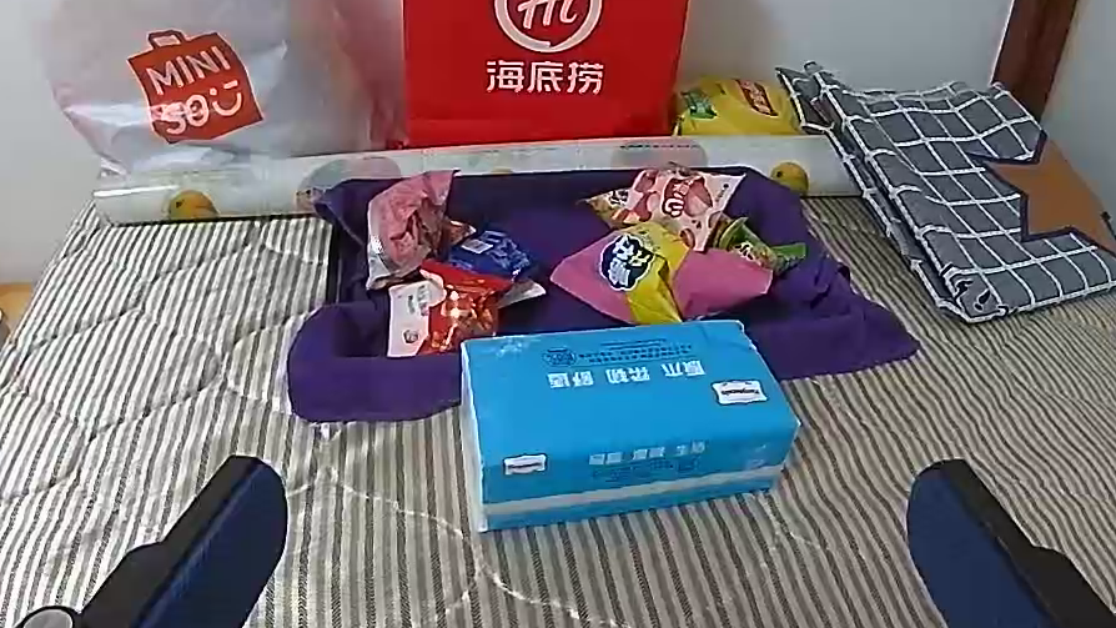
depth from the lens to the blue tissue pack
34.9 cm

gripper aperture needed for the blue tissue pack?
9.3 cm

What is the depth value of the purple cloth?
45.6 cm

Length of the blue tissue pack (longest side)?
15.7 cm

